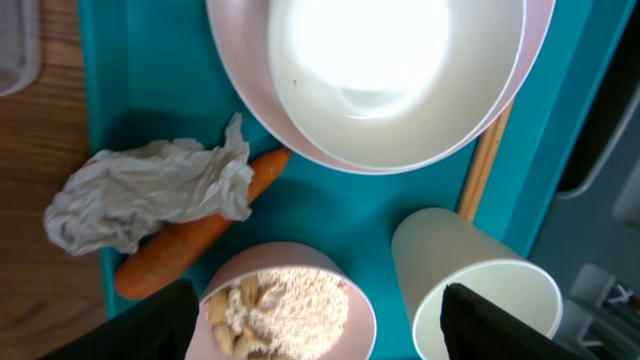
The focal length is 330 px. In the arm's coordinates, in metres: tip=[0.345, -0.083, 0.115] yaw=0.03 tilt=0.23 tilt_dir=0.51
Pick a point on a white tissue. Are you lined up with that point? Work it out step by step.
White tissue: at (170, 181)
Spot straight below the gripper: (280, 170)
Error right in the picture ≈ -0.058 m
Error up in the picture ≈ 0.006 m, ignoring height (the point only appears below the landing spot because of the viewpoint)
Picture right, in the arm's axes = (cos(yaw), sin(yaw)) = (cos(0.03), sin(0.03)) = (1.000, 0.030)
Picture up, in the arm's axes = (-sin(yaw), cos(yaw)) = (-0.030, 1.000)
Move = error right × picture right + error up × picture up = -0.058 × (1.000, 0.030) + 0.006 × (-0.030, 1.000) = (-0.058, 0.004) m
Goal = tip + move = (0.345, -0.083) + (-0.058, 0.004) = (0.287, -0.079) m
Length of the move = √((-0.058)² + 0.004²) = 0.058 m
Lined up (within 0.02 m)? 0.058 ≥ 0.02, so no
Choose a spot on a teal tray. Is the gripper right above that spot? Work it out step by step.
Teal tray: at (161, 94)
Spot straight below the gripper: (280, 170)
Error right in the picture ≈ -0.064 m
Error up in the picture ≈ 0.047 m
Picture right, in the arm's axes = (cos(yaw), sin(yaw)) = (cos(0.03), sin(0.03)) = (1.000, 0.030)
Picture up, in the arm's axes = (-sin(yaw), cos(yaw)) = (-0.030, 1.000)
Move = error right × picture right + error up × picture up = -0.064 × (1.000, 0.030) + 0.047 × (-0.030, 1.000) = (-0.065, 0.045) m
Goal = tip + move = (0.345, -0.083) + (-0.065, 0.045) = (0.280, -0.038) m
Length of the move = √((-0.065)² + 0.045²) = 0.079 m
Lined up (within 0.02 m)? 0.079 ≥ 0.02, so no
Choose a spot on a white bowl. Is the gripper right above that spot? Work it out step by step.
White bowl: at (387, 121)
Spot straight below the gripper: (280, 170)
Error right in the picture ≈ 0.064 m
Error up in the picture ≈ 0.031 m
Picture right, in the arm's axes = (cos(yaw), sin(yaw)) = (cos(0.03), sin(0.03)) = (1.000, 0.030)
Picture up, in the arm's axes = (-sin(yaw), cos(yaw)) = (-0.030, 1.000)
Move = error right × picture right + error up × picture up = 0.064 × (1.000, 0.030) + 0.031 × (-0.030, 1.000) = (0.063, 0.033) m
Goal = tip + move = (0.345, -0.083) + (0.063, 0.033) = (0.408, -0.050) m
Length of the move = √(0.063² + 0.033²) = 0.071 m
Lined up (within 0.02 m)? 0.071 ≥ 0.02, so no
